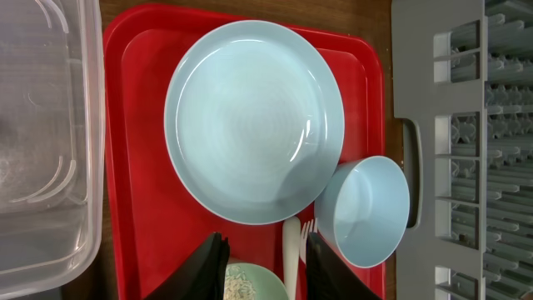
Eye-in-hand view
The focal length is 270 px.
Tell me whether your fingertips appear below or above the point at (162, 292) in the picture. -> Above.
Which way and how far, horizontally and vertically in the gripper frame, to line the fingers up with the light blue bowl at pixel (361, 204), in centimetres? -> 11.9 centimetres right and 13.6 centimetres down.
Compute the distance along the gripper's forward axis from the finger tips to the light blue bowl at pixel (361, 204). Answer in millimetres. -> 202 millimetres.
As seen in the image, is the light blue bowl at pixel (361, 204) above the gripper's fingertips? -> Yes.
